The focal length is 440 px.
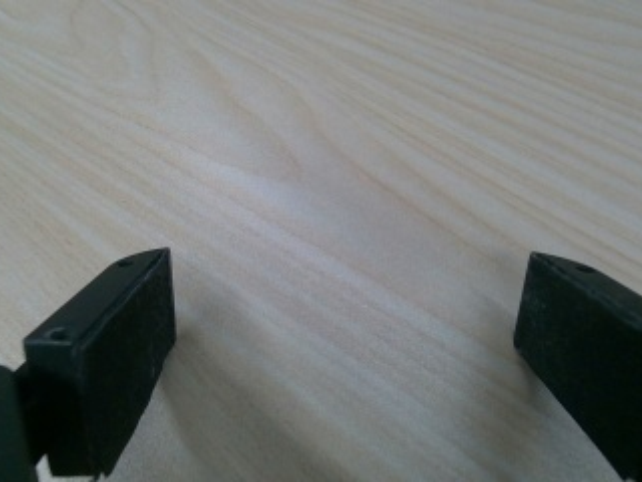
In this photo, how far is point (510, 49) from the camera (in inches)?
6.32

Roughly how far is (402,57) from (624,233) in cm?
9.1

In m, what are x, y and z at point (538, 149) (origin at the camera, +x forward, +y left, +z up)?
(0.139, -0.068, 0.029)

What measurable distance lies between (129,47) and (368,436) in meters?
0.15

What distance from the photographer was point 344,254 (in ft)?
0.39

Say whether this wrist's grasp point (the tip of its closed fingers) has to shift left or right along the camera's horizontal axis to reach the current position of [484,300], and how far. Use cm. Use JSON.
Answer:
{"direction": "right", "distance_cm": 3.8}

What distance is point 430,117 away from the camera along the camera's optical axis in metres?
0.14

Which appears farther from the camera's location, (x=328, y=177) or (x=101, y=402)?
(x=328, y=177)

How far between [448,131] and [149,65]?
0.343 feet

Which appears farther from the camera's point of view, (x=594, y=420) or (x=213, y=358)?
(x=213, y=358)

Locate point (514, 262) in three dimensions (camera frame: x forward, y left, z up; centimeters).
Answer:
(12.0, -5.2, -0.6)

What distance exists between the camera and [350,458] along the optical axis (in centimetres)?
9.6

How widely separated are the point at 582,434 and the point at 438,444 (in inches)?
1.29

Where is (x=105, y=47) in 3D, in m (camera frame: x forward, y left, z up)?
(0.154, 0.078, 0.070)

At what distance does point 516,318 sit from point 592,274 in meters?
0.03

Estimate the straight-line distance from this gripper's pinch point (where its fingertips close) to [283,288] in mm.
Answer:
15

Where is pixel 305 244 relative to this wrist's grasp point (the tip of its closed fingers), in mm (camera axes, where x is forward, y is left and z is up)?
(7, 8, 6)

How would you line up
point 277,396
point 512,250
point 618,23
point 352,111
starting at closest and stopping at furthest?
1. point 277,396
2. point 512,250
3. point 352,111
4. point 618,23

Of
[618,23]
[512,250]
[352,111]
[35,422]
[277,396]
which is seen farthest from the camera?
[618,23]

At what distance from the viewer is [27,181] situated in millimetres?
125

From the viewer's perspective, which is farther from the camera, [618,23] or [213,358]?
[618,23]

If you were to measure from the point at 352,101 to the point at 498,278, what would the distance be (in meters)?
0.07

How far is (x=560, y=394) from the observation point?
7.9 centimetres

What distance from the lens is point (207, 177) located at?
12.9 centimetres

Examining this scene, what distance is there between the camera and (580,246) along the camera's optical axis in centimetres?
12.3

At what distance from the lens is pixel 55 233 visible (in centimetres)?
11.8

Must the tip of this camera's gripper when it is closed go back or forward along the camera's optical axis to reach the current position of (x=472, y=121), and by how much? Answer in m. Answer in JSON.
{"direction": "forward", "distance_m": 0.031}
